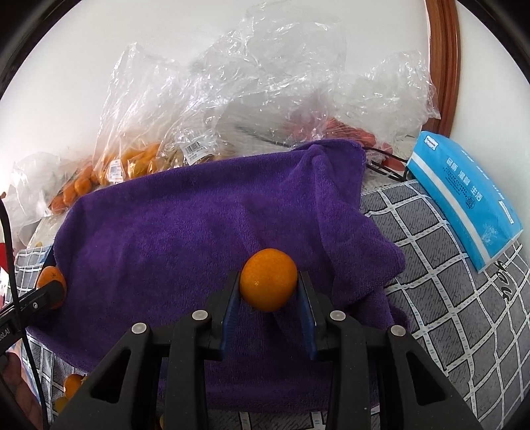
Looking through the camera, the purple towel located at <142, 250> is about 6.7 in away.
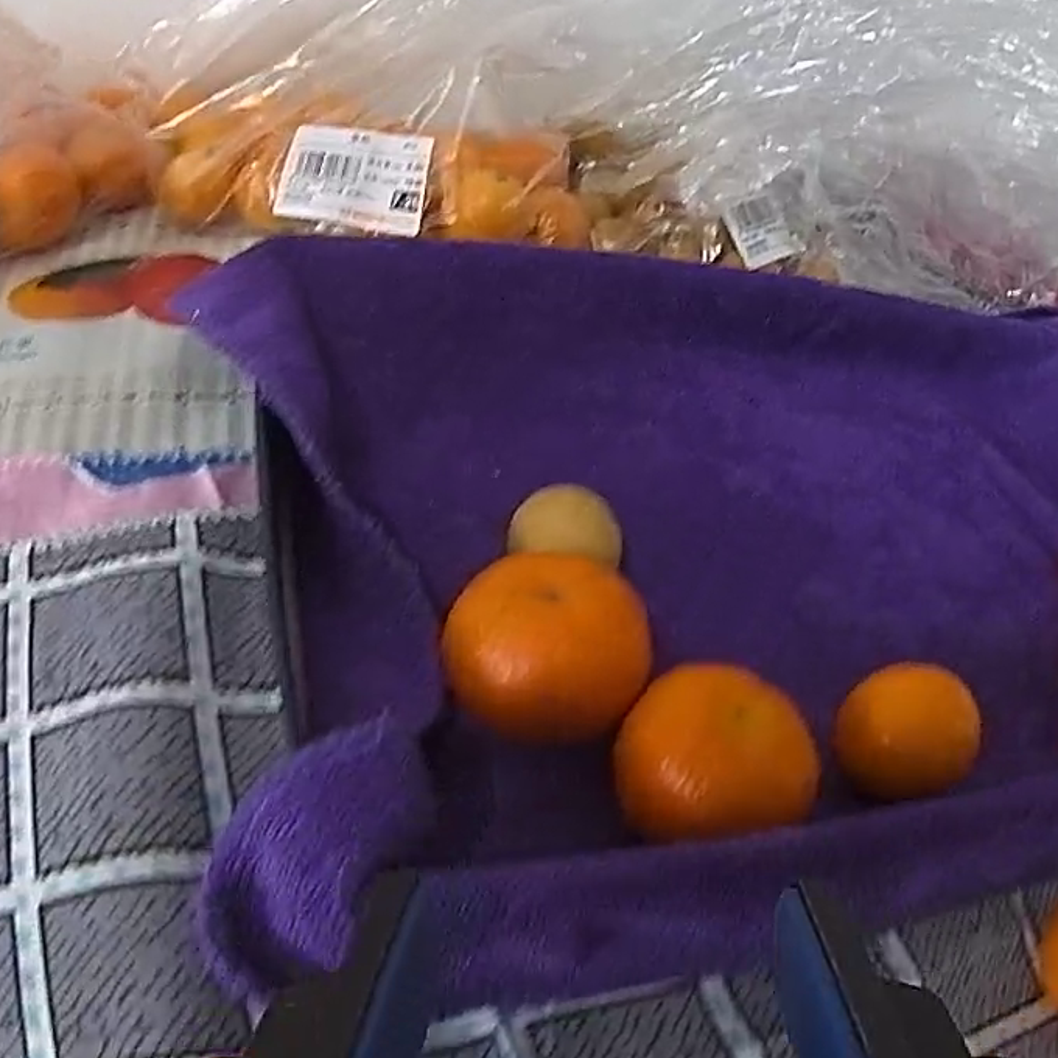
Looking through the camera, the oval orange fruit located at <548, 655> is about 7.1 in away.
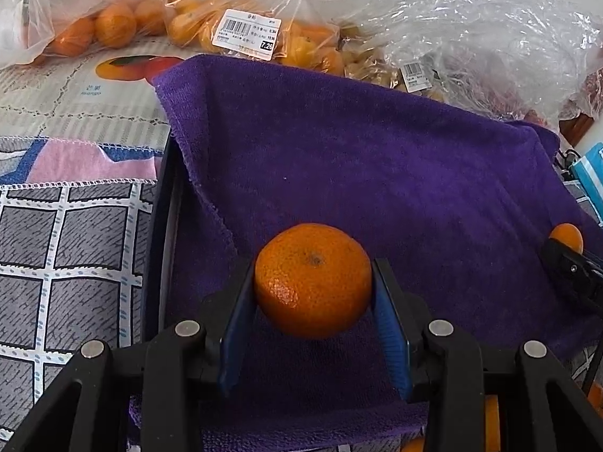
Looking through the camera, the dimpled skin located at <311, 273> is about 3.9 in away.
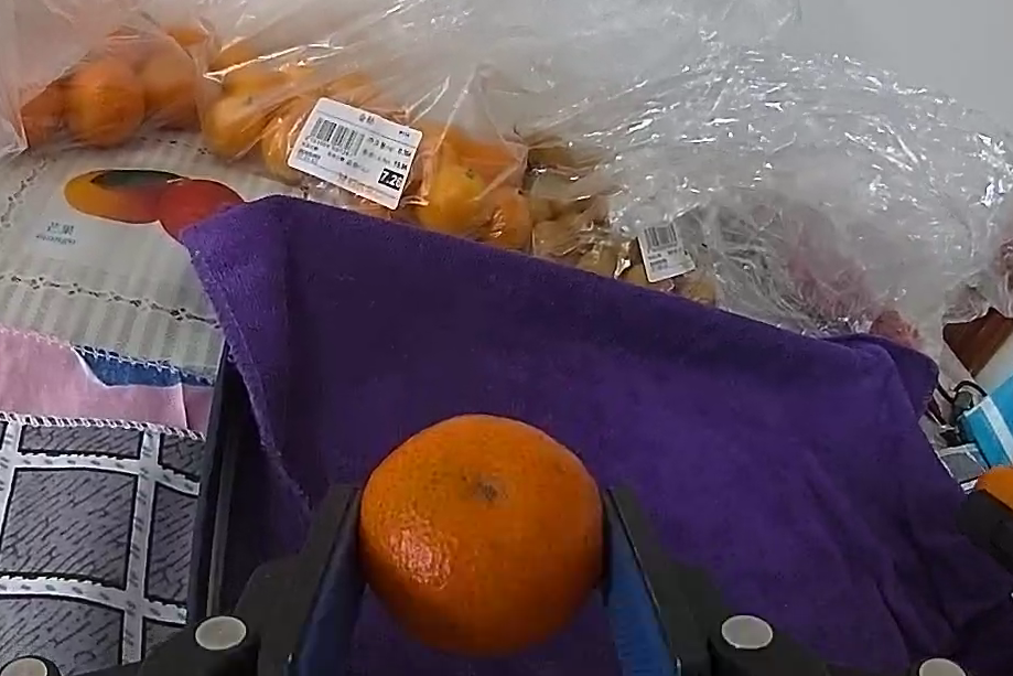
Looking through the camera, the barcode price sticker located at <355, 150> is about 11.5 in away.
